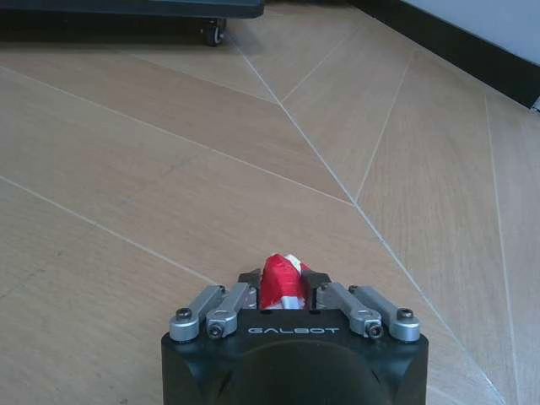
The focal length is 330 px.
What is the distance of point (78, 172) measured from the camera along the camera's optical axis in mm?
280

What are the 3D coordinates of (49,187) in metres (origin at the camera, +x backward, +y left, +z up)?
(-0.263, 0.173, 0.014)

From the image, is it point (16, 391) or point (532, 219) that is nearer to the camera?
point (16, 391)

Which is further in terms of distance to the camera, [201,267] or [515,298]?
[515,298]

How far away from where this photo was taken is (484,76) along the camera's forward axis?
0.61 m

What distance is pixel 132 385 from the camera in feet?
0.57

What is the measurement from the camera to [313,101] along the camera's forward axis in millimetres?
440

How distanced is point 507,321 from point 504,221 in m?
0.13

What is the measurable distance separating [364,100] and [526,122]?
0.28 meters

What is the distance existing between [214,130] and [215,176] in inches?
3.00

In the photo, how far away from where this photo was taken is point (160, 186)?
11.12 inches

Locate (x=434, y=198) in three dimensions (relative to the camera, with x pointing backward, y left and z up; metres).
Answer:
(-0.331, -0.170, 0.006)

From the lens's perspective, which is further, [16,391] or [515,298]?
[515,298]

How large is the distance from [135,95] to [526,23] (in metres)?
0.63

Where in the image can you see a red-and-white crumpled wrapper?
(281, 283)

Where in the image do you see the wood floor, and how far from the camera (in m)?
(252, 169), 0.318 m

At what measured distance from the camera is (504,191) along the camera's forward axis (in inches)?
14.35

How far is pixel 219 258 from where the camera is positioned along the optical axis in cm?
24.0

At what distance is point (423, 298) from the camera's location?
0.24 meters
